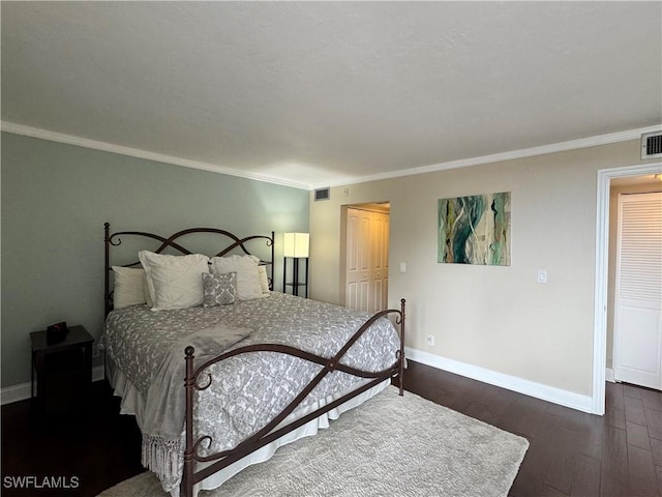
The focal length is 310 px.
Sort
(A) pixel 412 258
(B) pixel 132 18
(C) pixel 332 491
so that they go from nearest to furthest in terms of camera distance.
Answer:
(B) pixel 132 18, (C) pixel 332 491, (A) pixel 412 258

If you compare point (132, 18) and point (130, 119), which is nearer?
point (132, 18)

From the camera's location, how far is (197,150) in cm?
343

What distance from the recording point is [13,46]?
5.39 feet

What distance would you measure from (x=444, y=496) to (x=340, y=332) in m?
1.17

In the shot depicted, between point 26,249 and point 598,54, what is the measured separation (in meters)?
4.46

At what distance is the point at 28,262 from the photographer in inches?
112

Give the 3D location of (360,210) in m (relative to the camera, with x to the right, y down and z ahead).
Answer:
(0.50, -0.64, 5.26)

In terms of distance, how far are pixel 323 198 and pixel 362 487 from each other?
3989mm

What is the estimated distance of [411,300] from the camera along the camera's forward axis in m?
4.12

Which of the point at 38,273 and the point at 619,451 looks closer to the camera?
the point at 619,451

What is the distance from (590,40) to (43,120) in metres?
3.87

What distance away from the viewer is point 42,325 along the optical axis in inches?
115

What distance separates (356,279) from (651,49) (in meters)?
4.10

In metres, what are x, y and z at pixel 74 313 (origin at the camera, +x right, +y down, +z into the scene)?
(-2.54, 0.64, 3.10)

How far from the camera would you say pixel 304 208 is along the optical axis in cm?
526

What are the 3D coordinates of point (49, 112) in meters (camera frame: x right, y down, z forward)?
(-2.24, -1.08, 2.48)

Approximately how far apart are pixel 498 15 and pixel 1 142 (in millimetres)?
3852

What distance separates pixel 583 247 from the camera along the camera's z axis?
9.44ft

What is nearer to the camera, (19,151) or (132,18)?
(132,18)

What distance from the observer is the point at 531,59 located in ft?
5.49

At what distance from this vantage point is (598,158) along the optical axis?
2.81m

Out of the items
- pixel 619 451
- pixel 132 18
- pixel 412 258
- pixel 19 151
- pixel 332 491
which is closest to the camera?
pixel 132 18
